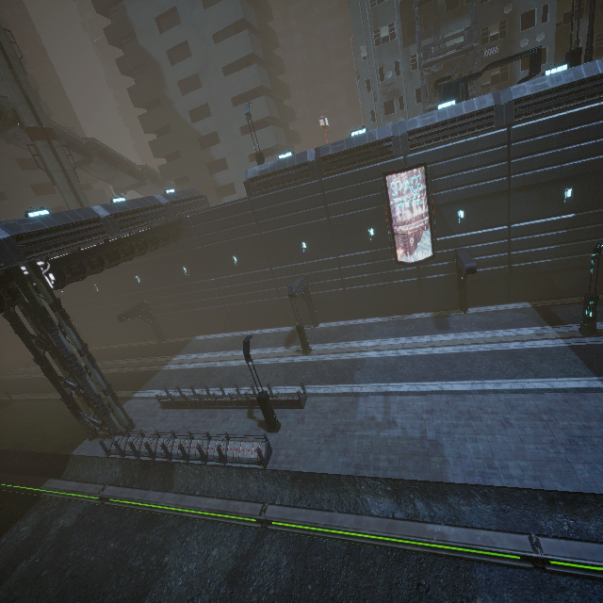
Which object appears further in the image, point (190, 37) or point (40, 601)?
point (190, 37)

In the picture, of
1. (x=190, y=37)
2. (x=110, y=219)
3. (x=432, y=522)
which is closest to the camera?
(x=432, y=522)

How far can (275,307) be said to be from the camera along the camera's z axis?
1115 inches

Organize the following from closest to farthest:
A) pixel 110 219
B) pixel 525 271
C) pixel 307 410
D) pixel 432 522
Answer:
pixel 432 522 < pixel 307 410 < pixel 110 219 < pixel 525 271

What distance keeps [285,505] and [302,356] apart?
36.5 ft

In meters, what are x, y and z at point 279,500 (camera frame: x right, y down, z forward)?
(-1.03, 9.31, 14.09)

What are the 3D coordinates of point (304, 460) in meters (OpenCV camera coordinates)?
(0.16, 7.72, 14.66)

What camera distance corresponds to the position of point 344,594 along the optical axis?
10523mm

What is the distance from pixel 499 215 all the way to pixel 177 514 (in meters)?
26.0

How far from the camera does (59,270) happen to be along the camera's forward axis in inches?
667

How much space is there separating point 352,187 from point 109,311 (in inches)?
1172

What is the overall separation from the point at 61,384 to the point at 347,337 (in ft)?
64.2

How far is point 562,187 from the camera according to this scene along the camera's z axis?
18875 millimetres

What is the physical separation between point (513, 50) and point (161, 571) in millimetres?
44241

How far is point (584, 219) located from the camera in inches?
752

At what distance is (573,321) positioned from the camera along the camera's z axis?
18.9 m

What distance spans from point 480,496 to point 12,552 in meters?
22.6

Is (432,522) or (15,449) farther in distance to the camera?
(15,449)

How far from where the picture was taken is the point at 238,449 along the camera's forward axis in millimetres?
15641

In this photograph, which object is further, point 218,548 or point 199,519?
point 199,519

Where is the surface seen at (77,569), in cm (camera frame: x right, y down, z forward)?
(-1019, 1221, 1373)

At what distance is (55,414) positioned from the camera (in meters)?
24.9

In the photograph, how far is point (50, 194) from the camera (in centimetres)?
3934
